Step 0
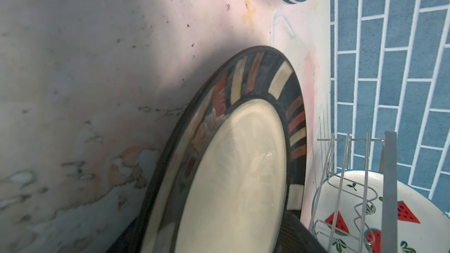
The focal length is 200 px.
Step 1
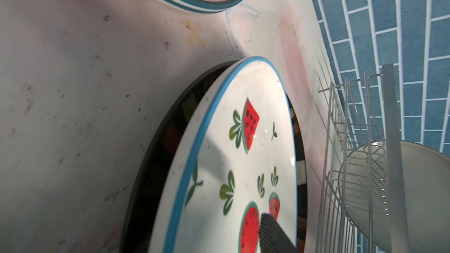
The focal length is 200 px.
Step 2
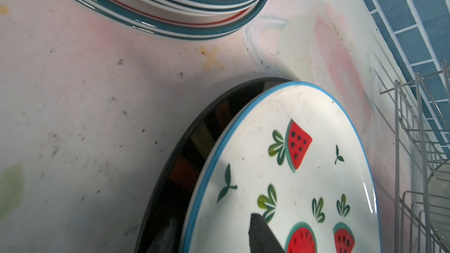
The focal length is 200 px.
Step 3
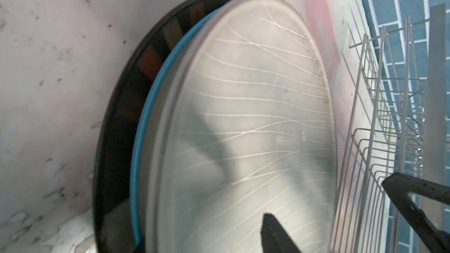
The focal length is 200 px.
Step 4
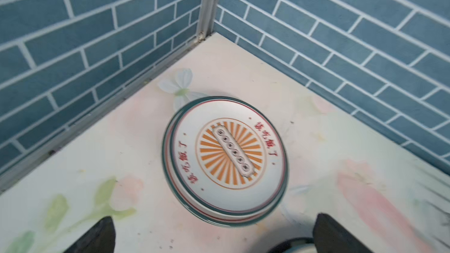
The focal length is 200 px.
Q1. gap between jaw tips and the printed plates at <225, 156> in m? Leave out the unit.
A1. 0.212

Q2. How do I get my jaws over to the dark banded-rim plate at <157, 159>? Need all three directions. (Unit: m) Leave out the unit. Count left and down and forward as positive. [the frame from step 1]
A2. (0.025, -0.025, 0.013)

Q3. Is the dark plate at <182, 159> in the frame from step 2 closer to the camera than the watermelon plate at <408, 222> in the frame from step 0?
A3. Yes.

